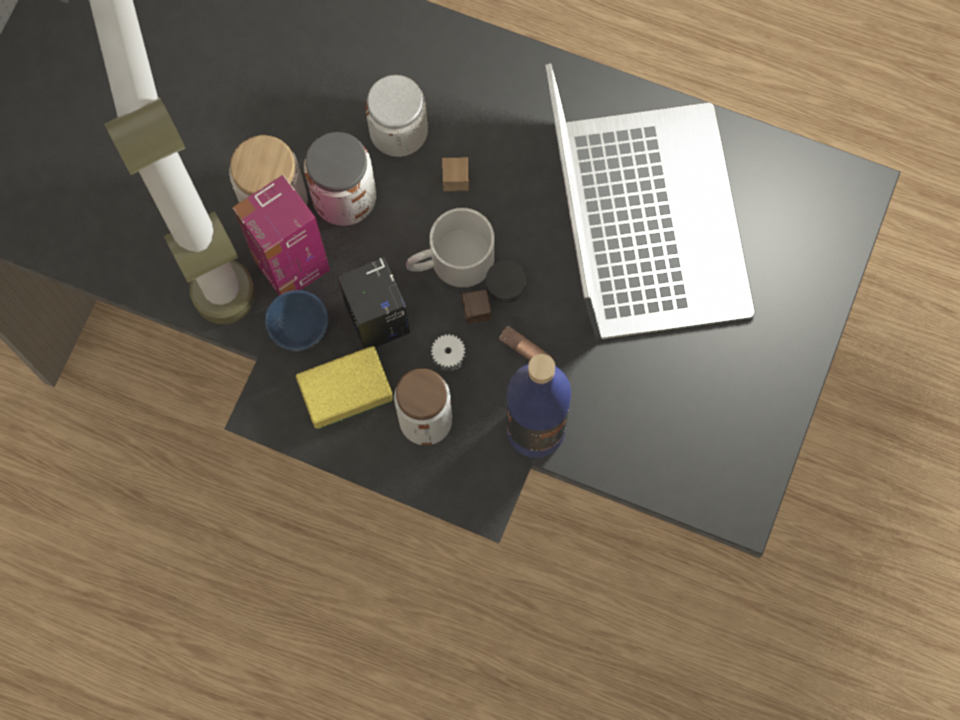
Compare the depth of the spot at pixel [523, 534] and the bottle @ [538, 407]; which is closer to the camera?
the bottle @ [538, 407]
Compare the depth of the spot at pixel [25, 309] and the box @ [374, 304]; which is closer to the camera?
the box @ [374, 304]
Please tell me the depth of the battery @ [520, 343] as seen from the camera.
about 2.25 metres
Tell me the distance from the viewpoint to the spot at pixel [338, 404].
about 2.22 metres
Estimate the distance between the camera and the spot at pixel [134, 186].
about 2.34 metres
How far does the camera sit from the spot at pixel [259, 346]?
about 2.28 metres
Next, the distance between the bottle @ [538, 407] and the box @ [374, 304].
about 0.27 metres
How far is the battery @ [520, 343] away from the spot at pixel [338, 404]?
about 0.25 metres
